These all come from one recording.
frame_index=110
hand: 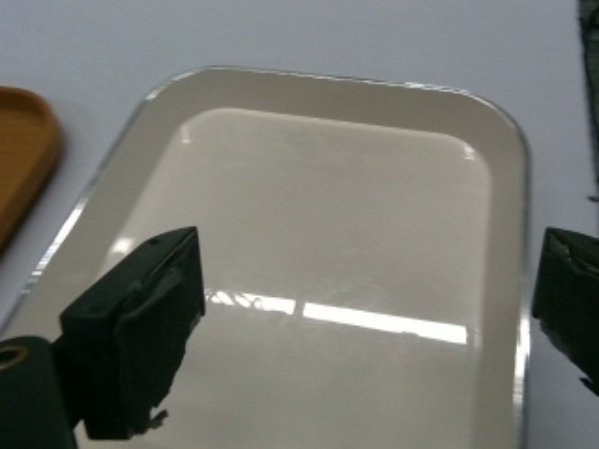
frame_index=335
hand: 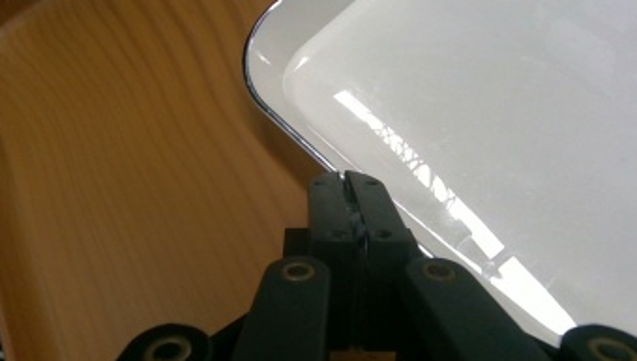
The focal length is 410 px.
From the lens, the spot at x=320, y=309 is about 2.3 in away.
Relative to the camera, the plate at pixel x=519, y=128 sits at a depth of 4.9 in.
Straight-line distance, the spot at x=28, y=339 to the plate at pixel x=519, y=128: 6.4 in.
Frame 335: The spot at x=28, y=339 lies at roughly 4.8 in from the camera.
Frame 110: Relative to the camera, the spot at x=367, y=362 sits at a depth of 5.0 in.
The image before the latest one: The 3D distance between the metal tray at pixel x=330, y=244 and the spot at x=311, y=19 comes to 5.1 in.
